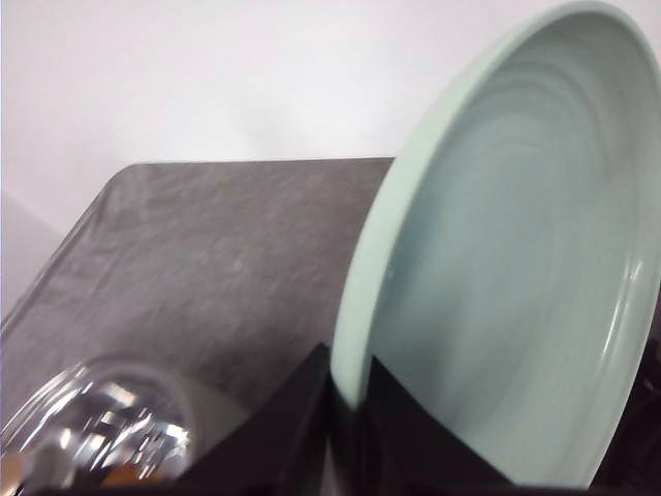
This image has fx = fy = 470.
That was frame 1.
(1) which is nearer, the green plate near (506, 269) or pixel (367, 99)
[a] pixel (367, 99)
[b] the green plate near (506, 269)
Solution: [b]
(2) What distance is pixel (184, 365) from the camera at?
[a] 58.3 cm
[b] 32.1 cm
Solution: [a]
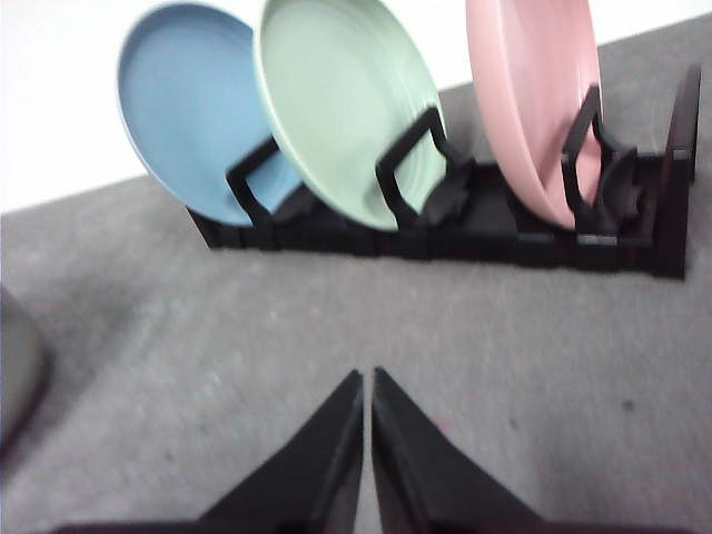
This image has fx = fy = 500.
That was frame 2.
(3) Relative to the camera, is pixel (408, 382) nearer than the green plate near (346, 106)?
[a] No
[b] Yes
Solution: [b]
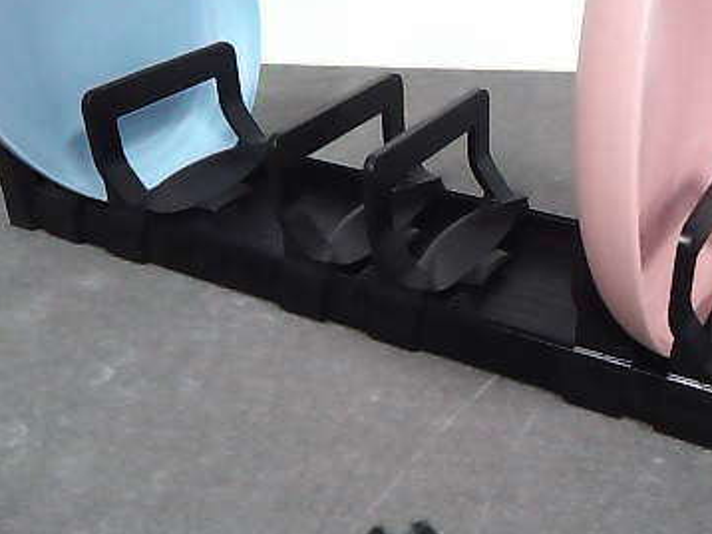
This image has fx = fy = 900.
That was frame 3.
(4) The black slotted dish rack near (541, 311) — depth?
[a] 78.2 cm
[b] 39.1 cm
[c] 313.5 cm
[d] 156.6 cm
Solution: [b]
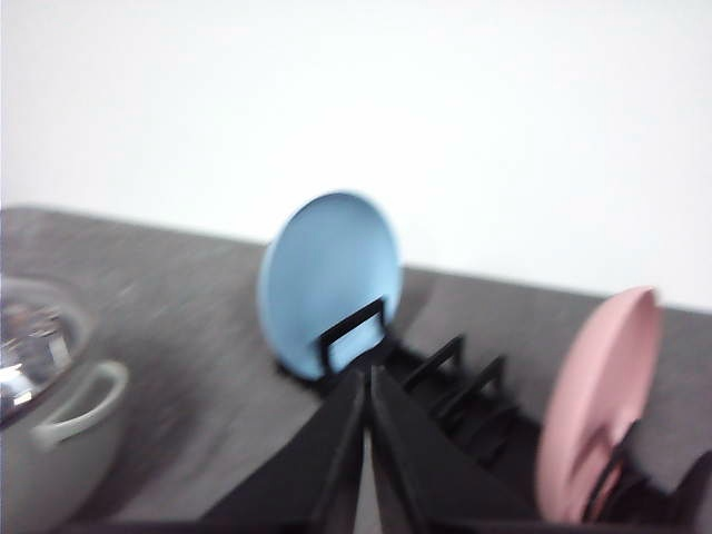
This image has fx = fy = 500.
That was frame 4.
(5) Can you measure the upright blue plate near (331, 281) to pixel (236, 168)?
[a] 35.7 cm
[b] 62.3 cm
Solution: [a]
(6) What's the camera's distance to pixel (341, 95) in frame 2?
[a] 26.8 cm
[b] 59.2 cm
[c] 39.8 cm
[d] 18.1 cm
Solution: [c]
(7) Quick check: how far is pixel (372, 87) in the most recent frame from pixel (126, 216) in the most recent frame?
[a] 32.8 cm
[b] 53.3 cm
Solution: [b]
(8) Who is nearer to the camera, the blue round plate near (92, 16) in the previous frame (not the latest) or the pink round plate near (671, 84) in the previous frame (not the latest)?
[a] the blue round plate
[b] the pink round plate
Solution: [b]
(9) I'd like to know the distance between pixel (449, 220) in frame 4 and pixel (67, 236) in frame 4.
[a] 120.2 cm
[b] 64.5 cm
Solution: [b]
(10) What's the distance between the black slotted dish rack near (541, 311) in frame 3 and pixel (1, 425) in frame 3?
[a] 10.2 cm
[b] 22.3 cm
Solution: [b]
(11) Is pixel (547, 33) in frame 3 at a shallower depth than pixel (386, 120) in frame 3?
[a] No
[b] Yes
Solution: [a]
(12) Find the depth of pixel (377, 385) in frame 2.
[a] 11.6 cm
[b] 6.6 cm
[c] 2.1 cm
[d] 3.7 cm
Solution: [a]
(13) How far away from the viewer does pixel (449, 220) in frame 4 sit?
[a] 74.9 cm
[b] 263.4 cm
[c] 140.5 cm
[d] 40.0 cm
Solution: [a]
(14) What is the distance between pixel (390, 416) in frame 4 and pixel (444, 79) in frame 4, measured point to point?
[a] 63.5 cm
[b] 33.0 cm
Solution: [a]
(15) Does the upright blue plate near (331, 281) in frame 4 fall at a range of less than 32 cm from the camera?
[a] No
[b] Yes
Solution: [a]
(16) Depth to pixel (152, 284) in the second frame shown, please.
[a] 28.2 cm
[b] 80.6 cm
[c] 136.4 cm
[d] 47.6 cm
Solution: [d]
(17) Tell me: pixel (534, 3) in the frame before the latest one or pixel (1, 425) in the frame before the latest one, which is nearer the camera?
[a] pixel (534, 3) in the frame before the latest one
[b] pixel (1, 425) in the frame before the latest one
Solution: [b]
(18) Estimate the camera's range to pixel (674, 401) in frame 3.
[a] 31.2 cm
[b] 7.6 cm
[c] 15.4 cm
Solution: [a]
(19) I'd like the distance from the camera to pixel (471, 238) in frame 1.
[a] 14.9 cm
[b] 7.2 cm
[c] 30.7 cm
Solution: [a]
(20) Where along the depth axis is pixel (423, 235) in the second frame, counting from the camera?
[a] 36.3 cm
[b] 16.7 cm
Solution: [a]
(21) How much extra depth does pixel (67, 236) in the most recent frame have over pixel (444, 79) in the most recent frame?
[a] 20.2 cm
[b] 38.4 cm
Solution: [a]
